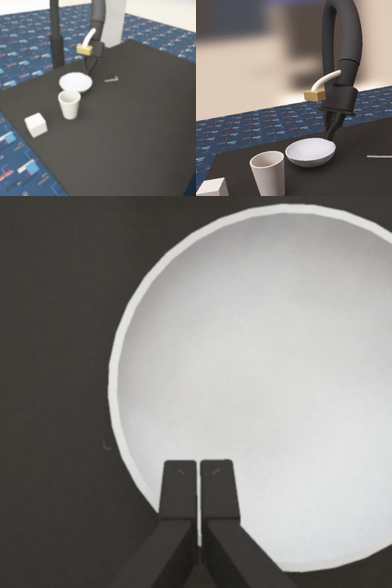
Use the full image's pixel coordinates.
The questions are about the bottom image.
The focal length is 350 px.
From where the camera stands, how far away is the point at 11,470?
0.161 metres

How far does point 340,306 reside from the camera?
0.154 metres

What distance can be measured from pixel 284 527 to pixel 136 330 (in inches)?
3.80

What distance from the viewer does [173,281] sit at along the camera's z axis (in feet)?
0.454

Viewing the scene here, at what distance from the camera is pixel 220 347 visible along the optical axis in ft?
0.522

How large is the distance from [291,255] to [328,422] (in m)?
0.072

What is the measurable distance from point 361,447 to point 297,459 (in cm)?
2.7

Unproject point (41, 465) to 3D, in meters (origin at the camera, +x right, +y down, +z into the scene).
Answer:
(-0.071, 0.033, 0.161)

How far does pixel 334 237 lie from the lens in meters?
0.137

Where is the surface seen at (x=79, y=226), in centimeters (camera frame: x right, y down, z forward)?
(-5.4, -7.7, 16.7)

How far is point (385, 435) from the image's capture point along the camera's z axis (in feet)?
0.484

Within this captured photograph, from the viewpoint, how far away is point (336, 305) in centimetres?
15.4

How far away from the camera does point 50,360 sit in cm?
16.3
